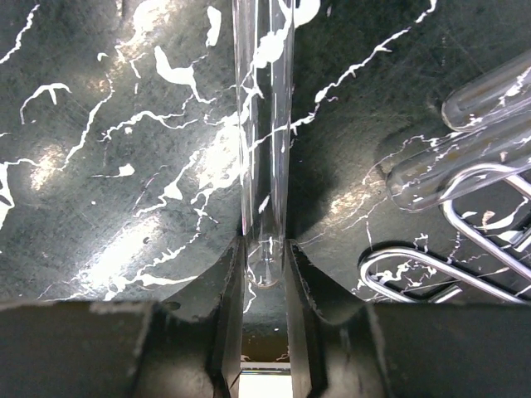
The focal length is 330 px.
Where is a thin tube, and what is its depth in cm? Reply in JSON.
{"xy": [262, 21], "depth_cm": 10.2}
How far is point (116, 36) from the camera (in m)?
0.11
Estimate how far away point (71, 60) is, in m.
0.11
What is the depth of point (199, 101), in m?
0.12
